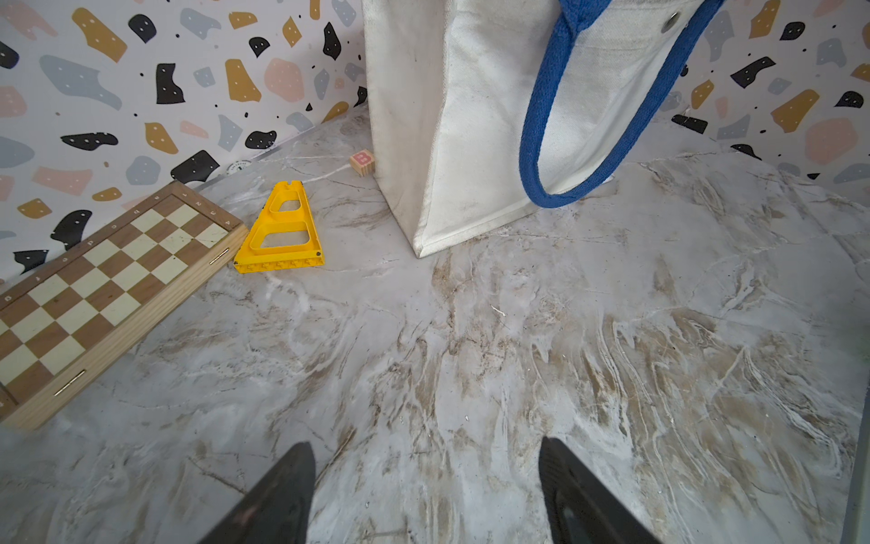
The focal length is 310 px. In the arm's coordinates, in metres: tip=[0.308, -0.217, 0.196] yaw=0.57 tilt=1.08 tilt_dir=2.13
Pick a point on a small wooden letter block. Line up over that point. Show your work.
Small wooden letter block: at (363, 163)
Spot straight below the gripper: (425, 490)
Error right in the picture ≈ -0.089 m
Error up in the picture ≈ 0.360 m
Picture right, in the arm's axes = (cos(yaw), sin(yaw)) = (cos(0.57), sin(0.57)) = (0.842, 0.540)
Picture up, in the arm's axes = (-sin(yaw), cos(yaw)) = (-0.540, 0.842)
Move = error right × picture right + error up × picture up = -0.089 × (0.842, 0.540) + 0.360 × (-0.540, 0.842) = (-0.269, 0.255) m
Goal = tip + move = (0.308, -0.217) + (-0.269, 0.255) = (0.039, 0.038) m
Length of the move = √((-0.269)² + 0.255²) = 0.371 m
Lined up to begin with (within 0.02 m)? 0.371 ≥ 0.02, so no
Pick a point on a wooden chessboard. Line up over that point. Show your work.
Wooden chessboard: at (108, 292)
Spot straight below the gripper: (425, 490)
Error right in the picture ≈ -0.309 m
Error up in the picture ≈ 0.150 m
Picture right, in the arm's axes = (cos(yaw), sin(yaw)) = (cos(0.57), sin(0.57)) = (0.842, 0.540)
Picture up, in the arm's axes = (-sin(yaw), cos(yaw)) = (-0.540, 0.842)
Move = error right × picture right + error up × picture up = -0.309 × (0.842, 0.540) + 0.150 × (-0.540, 0.842) = (-0.341, -0.041) m
Goal = tip + move = (0.308, -0.217) + (-0.341, -0.041) = (-0.033, -0.258) m
Length of the move = √((-0.341)² + (-0.041)²) = 0.343 m
Lined up to begin with (within 0.02 m)? 0.343 ≥ 0.02, so no
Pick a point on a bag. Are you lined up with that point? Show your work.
Bag: at (470, 118)
Spot straight below the gripper: (425, 490)
Error right in the picture ≈ 0.035 m
Error up in the picture ≈ 0.238 m
Picture right, in the arm's axes = (cos(yaw), sin(yaw)) = (cos(0.57), sin(0.57)) = (0.842, 0.540)
Picture up, in the arm's axes = (-sin(yaw), cos(yaw)) = (-0.540, 0.842)
Move = error right × picture right + error up × picture up = 0.035 × (0.842, 0.540) + 0.238 × (-0.540, 0.842) = (-0.099, 0.219) m
Goal = tip + move = (0.308, -0.217) + (-0.099, 0.219) = (0.209, 0.002) m
Length of the move = √((-0.099)² + 0.219²) = 0.240 m
Lined up (within 0.02 m)? 0.240 ≥ 0.02, so no
